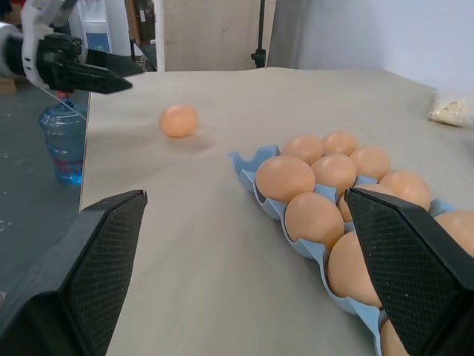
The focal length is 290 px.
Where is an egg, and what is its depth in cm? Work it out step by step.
Position in the image: (178, 120)
Edge pixels: (159, 121), (198, 121)
Size in the image = 198 - 159 = 39 px
Actual size ~ 4.9 cm
Depth = focal length * actual size / size in the image = 290 * 4.9 / 39 = 36.4 cm
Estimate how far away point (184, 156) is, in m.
0.342
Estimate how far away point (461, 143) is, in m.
0.439
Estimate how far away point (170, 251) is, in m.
0.221
